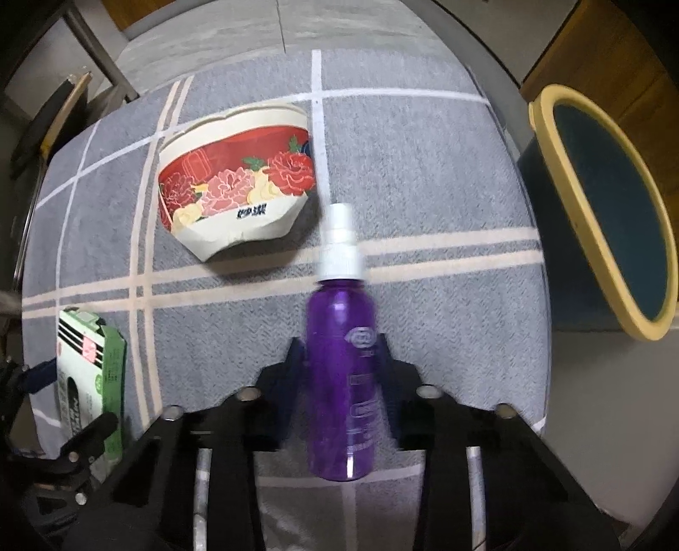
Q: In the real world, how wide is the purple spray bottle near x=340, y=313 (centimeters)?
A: 2.8 cm.
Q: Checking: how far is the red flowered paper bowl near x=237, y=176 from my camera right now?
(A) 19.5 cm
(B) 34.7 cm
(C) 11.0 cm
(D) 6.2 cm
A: (C) 11.0 cm
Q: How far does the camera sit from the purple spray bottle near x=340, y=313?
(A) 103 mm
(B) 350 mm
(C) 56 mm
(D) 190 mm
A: (A) 103 mm
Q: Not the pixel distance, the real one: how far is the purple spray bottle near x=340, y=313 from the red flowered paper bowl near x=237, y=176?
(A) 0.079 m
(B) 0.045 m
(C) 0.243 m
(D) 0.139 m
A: (A) 0.079 m
